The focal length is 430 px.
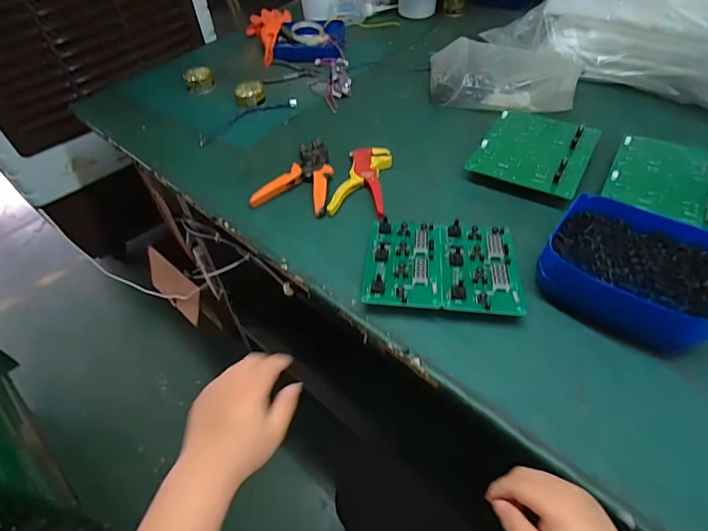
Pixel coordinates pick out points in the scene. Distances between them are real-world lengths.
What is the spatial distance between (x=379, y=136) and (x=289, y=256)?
13.81 inches

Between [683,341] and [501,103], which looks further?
[501,103]

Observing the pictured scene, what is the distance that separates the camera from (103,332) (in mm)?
1378

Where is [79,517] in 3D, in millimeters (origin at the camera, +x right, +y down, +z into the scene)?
(-592, 543, 906)

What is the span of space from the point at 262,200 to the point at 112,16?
858 mm

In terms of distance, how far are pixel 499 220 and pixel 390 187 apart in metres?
0.180

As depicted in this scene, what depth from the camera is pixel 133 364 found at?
1372mm

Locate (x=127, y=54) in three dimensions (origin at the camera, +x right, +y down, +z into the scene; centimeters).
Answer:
(-64.9, -60.4, 121.1)

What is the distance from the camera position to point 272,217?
698 millimetres

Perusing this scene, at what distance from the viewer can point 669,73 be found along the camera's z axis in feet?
2.718

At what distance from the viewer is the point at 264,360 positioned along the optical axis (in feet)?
1.324

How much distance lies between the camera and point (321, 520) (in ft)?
3.318

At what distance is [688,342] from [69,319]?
1.565 m

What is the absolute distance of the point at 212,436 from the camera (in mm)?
350

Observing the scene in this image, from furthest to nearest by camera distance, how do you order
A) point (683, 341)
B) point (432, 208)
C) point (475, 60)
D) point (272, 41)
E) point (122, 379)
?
point (122, 379)
point (272, 41)
point (475, 60)
point (432, 208)
point (683, 341)

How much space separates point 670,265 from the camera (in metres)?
0.540

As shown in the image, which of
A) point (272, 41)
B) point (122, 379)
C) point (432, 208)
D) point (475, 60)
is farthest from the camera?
point (122, 379)

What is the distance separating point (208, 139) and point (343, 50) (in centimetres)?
42.5

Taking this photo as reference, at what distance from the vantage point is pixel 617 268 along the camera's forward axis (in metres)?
0.542

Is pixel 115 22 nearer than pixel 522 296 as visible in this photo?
No

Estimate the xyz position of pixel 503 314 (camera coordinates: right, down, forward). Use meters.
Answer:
(0.182, 0.060, 0.536)

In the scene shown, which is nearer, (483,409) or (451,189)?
(483,409)

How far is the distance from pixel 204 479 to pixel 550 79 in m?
0.844
